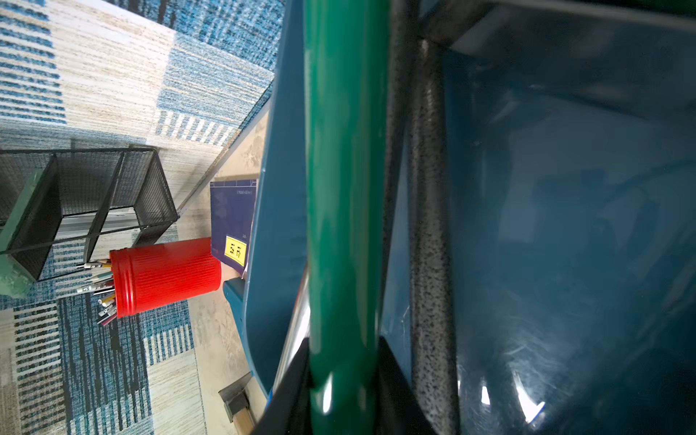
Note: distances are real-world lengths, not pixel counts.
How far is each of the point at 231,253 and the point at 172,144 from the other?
20.4 cm

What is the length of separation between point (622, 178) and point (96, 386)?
0.945 metres

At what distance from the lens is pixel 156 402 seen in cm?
64.5

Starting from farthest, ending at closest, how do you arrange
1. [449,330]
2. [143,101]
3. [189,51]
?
[143,101] → [189,51] → [449,330]

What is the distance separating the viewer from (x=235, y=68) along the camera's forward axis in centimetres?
29.8

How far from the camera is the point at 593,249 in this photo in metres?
0.121

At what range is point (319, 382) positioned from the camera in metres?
0.070

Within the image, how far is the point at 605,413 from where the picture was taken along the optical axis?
0.121 m

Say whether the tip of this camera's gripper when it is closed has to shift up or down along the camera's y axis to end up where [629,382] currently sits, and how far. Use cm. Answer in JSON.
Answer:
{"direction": "down", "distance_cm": 2.2}

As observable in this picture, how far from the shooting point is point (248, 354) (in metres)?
0.243

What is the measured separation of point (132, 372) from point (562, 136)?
925 millimetres

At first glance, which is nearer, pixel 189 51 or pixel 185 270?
pixel 189 51

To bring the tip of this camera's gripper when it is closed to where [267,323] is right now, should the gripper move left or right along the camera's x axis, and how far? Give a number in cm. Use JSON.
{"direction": "left", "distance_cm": 8.0}

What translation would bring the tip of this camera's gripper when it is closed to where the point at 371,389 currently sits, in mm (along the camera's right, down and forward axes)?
(8, -3, -23)

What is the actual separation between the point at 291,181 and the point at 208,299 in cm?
47.6

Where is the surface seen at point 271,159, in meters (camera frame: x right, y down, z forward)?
(-0.058, -0.041, 0.195)

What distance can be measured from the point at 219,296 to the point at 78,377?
0.412 m

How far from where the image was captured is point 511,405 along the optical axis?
0.495 ft

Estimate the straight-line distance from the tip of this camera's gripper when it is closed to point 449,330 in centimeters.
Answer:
5.3

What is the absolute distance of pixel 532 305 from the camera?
14.0cm

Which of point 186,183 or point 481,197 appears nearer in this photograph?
point 481,197

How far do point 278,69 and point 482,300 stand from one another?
0.200 meters

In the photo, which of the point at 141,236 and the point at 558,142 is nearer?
the point at 558,142

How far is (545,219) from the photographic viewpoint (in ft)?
0.435

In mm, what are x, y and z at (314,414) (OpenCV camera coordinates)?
(-9, 56, 73)

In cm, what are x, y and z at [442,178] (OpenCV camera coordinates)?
(5.1, -1.8, 12.6)

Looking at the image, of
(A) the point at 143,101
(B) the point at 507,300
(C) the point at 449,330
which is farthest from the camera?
(A) the point at 143,101
